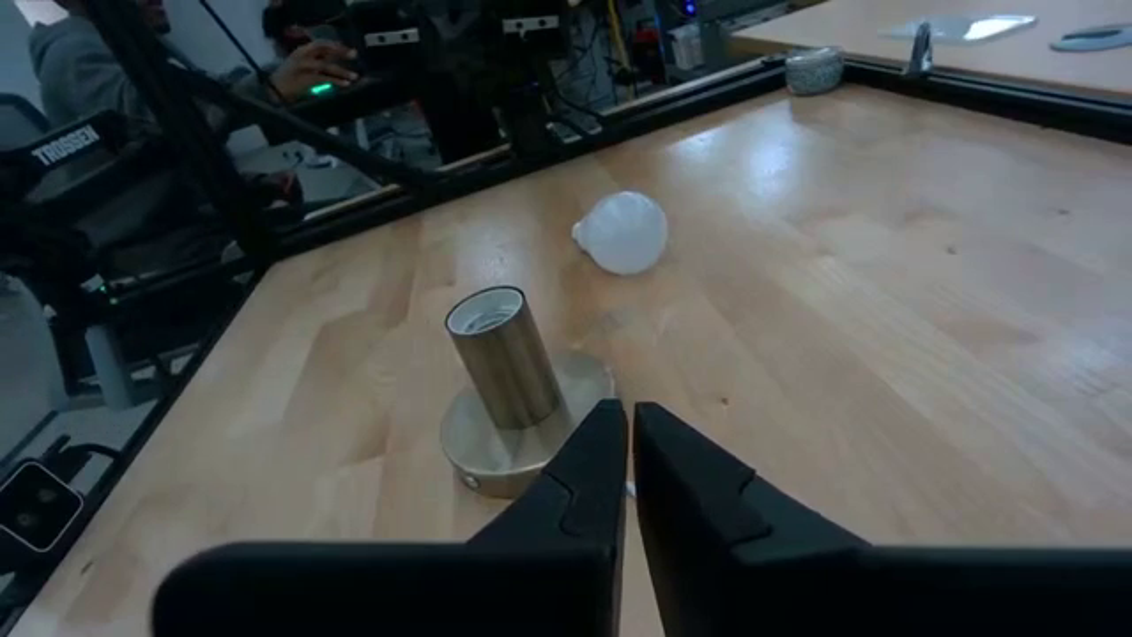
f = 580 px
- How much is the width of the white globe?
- Approximately 5.9 centimeters.
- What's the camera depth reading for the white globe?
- Estimated at 40.6 centimeters.
